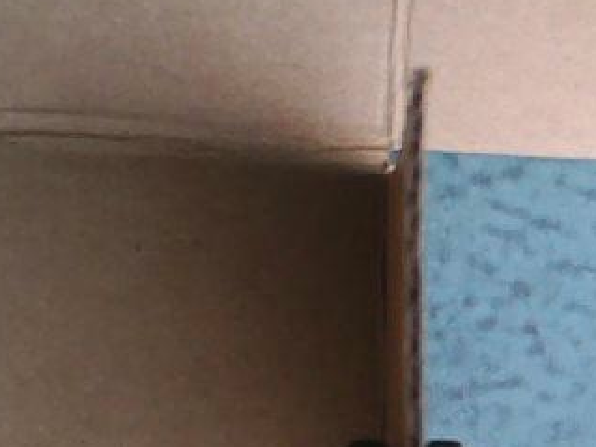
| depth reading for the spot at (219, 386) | 17.7 cm |
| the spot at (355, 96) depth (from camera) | 17.6 cm |
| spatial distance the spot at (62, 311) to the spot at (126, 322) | 1.1 cm |
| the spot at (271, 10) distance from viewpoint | 16.9 cm |
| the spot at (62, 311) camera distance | 16.8 cm |
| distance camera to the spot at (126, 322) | 17.1 cm |
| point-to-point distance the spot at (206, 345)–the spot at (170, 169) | 3.3 cm |
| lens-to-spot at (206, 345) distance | 17.5 cm |
